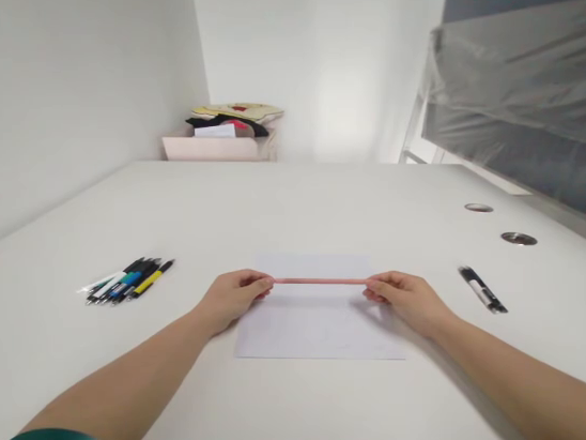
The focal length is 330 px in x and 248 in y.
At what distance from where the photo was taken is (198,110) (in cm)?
208.3

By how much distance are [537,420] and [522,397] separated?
25mm

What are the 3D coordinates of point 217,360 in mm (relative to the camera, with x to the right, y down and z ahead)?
(-88, 216, 350)

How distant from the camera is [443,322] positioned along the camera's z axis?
1.197ft

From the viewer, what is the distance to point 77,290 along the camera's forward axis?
505mm

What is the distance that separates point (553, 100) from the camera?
96.1cm

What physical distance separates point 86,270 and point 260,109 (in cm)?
193.8

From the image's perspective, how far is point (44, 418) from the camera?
225 millimetres

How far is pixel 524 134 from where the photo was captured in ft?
3.671

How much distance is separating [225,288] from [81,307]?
23.4 centimetres

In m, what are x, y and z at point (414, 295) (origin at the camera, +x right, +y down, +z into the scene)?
(0.157, 0.130, 0.411)

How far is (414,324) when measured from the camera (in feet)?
1.291

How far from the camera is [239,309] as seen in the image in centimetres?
41.2

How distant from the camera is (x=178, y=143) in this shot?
1600 millimetres

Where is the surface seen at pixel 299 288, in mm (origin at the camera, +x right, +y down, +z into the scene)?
(10, 147, 514)
